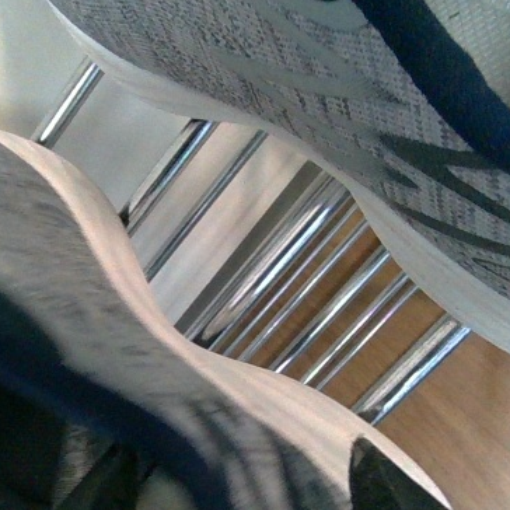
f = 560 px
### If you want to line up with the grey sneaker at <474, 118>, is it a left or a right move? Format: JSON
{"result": "right"}

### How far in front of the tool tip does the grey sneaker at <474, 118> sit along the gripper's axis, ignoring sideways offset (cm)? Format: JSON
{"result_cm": 0.5}

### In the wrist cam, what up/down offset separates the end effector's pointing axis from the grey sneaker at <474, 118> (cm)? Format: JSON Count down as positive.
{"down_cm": -5.7}

